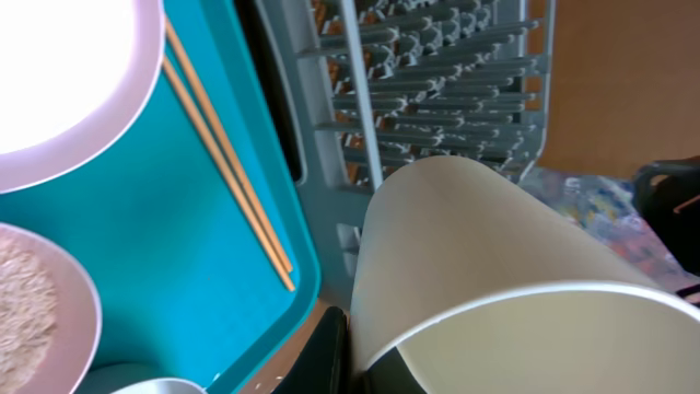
The depth of the cup located at [492, 252] is 2.9 in.
The estimated distance from the cup located at [492, 252] to the spot at [317, 159] is 8.8 in.
From the viewpoint of this photo, the spot at [302, 88] is 10.0 in away.
As far as I can tell, the spot at [42, 24] is 7.0 in from the camera.
Along the camera's viewing axis, the spot at [166, 50] is 8.8 in out.
